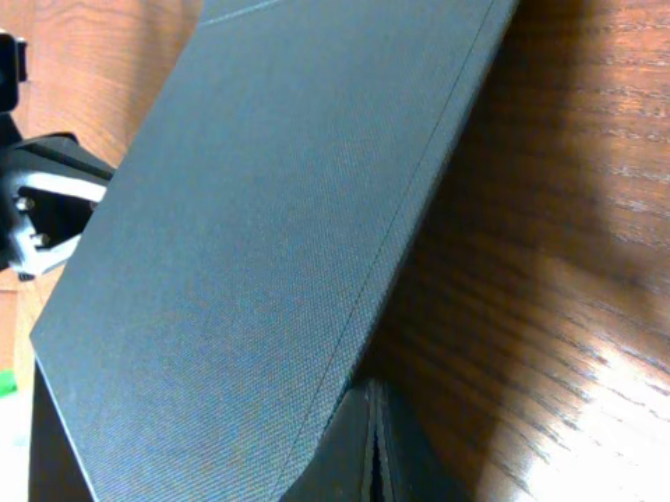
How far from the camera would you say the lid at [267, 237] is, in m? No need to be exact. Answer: That's 0.13 meters.
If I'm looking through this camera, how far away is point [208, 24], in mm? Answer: It's roughly 225 millimeters from the lens.
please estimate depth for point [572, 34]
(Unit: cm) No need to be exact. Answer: 11 centimeters.
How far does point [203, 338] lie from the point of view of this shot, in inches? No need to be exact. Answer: The camera is 5 inches from point [203, 338].
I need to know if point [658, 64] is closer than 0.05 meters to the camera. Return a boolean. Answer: False
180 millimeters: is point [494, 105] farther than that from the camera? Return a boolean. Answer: False
